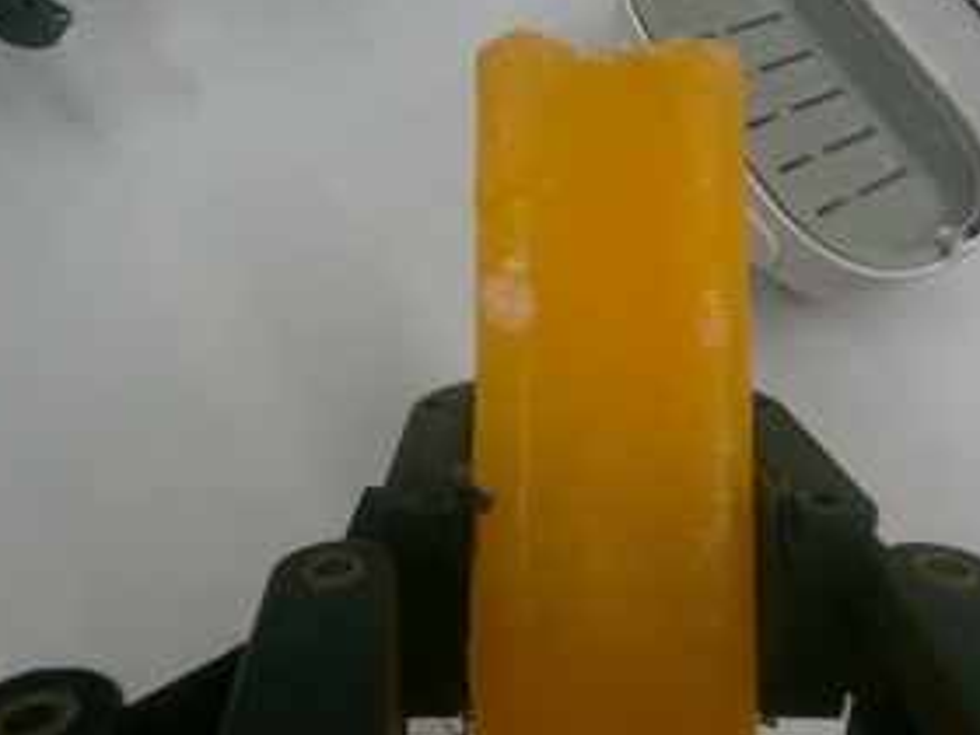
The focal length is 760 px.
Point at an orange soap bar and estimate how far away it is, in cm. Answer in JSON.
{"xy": [614, 575], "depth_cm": 7.9}
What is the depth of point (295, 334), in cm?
23.9
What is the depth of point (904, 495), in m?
0.235
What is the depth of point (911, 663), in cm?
6.1
